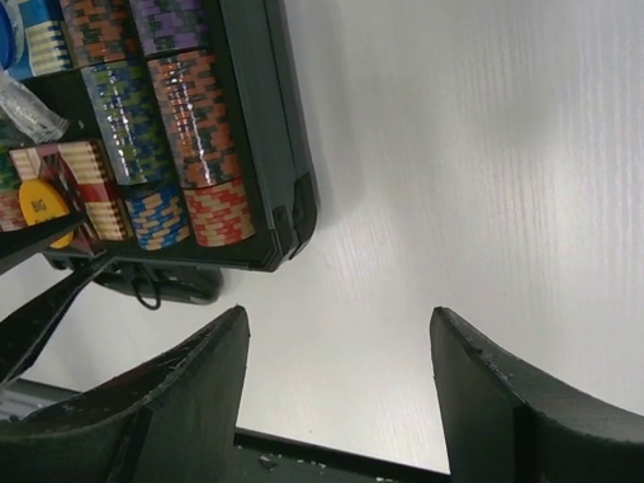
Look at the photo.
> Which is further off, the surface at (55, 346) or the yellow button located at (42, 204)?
the surface at (55, 346)
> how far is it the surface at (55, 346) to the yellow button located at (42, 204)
309 mm
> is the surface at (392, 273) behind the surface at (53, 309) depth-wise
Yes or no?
yes
